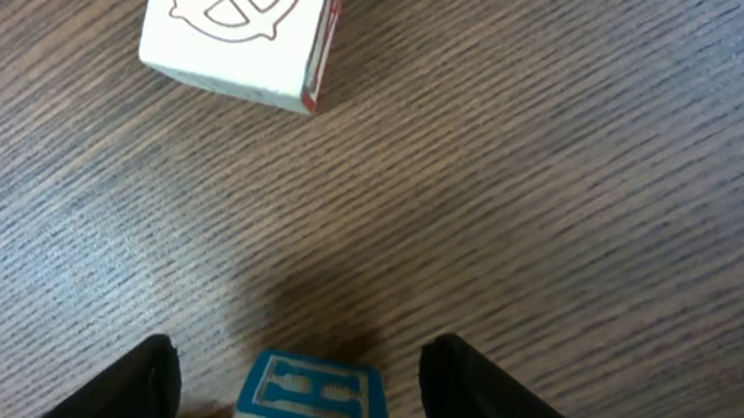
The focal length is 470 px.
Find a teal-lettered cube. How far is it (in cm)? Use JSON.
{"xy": [313, 399], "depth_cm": 9.6}
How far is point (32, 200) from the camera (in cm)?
12.2
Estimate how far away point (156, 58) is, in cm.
8.3
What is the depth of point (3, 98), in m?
0.121
